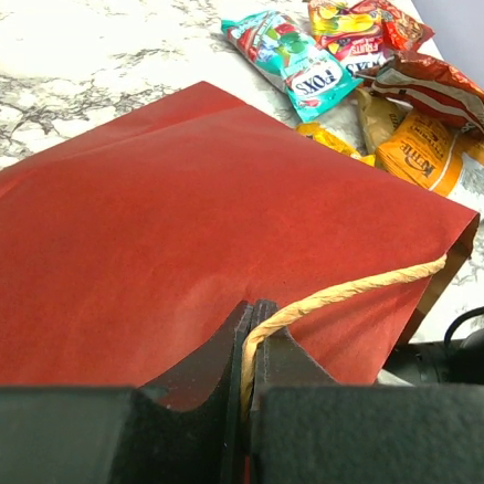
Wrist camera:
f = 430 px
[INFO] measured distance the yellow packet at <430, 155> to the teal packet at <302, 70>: 20cm
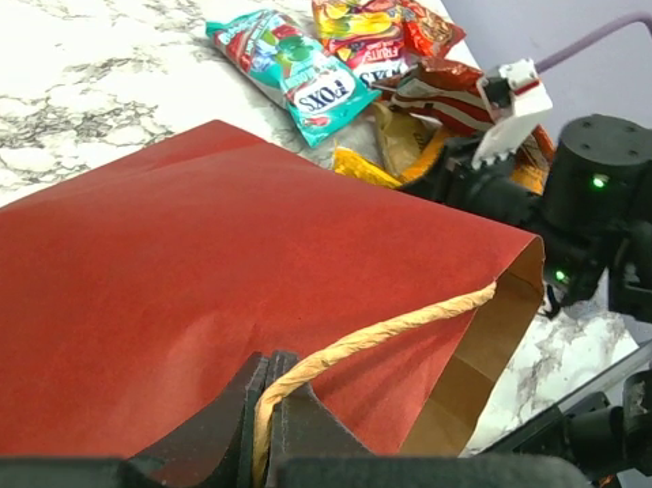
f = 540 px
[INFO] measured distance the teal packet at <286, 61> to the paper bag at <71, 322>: 44cm
